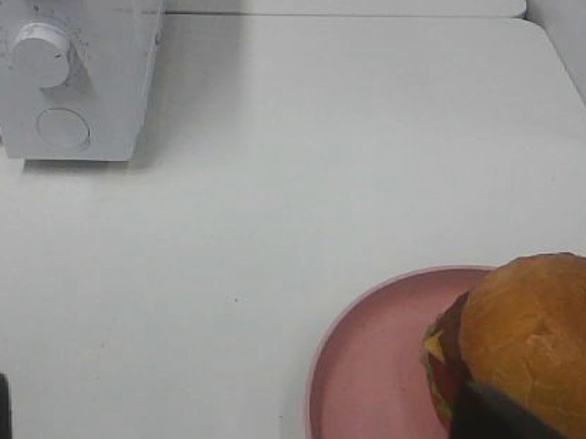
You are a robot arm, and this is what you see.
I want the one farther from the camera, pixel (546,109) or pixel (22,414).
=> pixel (546,109)
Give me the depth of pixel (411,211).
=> 0.504 m
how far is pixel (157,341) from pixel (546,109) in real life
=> 0.373 m
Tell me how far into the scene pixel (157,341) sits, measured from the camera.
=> 0.411 m
